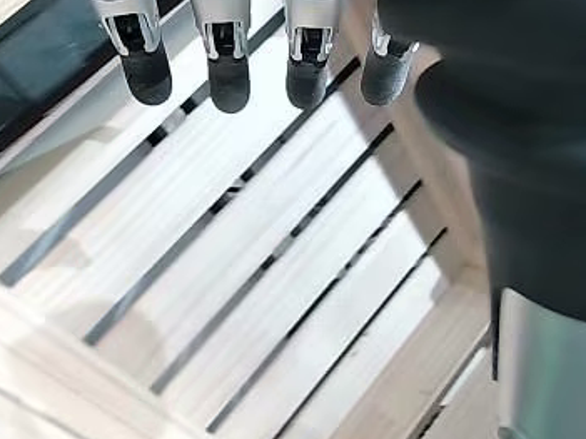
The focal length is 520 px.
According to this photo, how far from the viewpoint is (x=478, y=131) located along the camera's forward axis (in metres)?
0.071

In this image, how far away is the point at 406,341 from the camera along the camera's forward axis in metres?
0.581

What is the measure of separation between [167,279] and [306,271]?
0.441 ft

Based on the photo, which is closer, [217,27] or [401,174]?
[217,27]

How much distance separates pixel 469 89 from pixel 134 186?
33.6 cm

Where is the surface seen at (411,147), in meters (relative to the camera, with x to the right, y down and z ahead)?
(0.114, -0.070, 0.514)

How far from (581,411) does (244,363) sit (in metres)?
0.401

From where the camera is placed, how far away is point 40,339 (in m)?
0.329

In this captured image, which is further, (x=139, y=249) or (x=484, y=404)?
(x=484, y=404)

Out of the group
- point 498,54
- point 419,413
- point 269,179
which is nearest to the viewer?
point 498,54

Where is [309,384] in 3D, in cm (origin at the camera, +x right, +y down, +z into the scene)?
(1.6, 16.5, 52.5)

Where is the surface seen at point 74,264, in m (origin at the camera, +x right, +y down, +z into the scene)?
(-0.154, 0.032, 0.360)

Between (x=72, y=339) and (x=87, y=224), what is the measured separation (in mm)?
82

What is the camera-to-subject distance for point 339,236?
19.53 inches

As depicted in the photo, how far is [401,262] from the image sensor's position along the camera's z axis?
552mm

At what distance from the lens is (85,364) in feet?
1.166

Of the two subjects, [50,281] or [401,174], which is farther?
[401,174]

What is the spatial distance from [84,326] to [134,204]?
0.311ft

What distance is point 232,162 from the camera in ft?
1.355

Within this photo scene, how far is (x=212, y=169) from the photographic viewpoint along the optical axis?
405mm

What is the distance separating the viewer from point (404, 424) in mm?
525

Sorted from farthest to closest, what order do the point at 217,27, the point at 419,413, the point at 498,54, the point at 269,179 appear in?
the point at 419,413 > the point at 269,179 > the point at 217,27 > the point at 498,54

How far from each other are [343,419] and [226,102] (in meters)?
0.461
